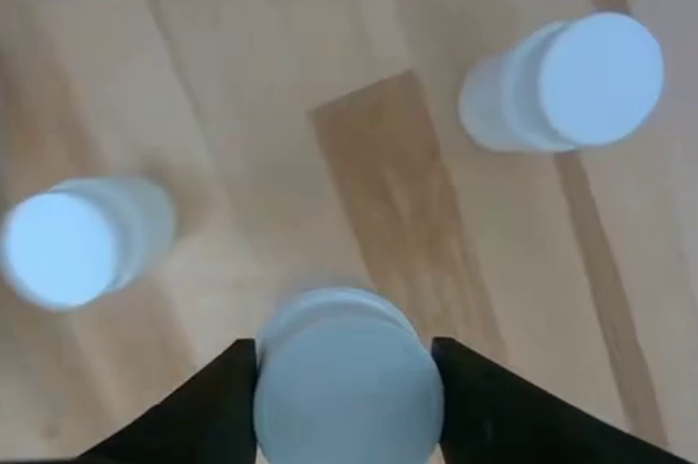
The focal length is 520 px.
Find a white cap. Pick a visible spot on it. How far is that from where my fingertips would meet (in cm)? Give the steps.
Where the fingertips would meet: at (352, 366), depth ≈ 11.0 cm
White cap: at (602, 70), depth ≈ 14.5 cm
Forward = object depth - fingertip depth = 14.5 - 11.0 = 3.5 cm
Right of the fingertips ≈ 7.3 cm
Down from the fingertips ≈ -7.6 cm
Total distance = √(forward² + right² + down²) = √(3.5² + 7.3² + (-7.6)²) = 11.1 cm
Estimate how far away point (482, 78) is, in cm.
19.1
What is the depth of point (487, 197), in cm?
22.2
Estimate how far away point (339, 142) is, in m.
0.217
